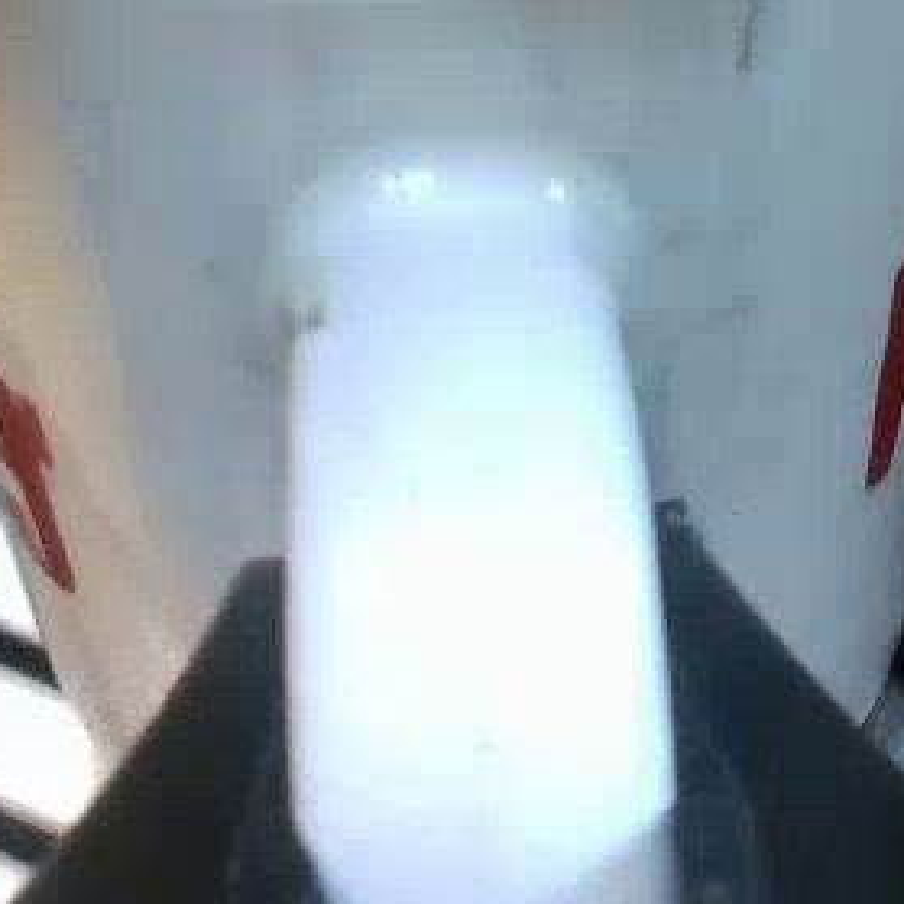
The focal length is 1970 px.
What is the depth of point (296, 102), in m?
0.100
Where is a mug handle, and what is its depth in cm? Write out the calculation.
Location: (474, 633)
Opposite edges: (290, 581), (656, 563)
Size in pixels = √((656 − 290)² + (581 − 563)²) = 366 px
Real size ≈ 1.6 cm
Depth = focal length × real size ÷ size in pixels = 1970 × 1.6 ÷ 366 = 8.6 cm
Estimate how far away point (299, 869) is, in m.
0.081
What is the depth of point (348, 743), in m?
0.083
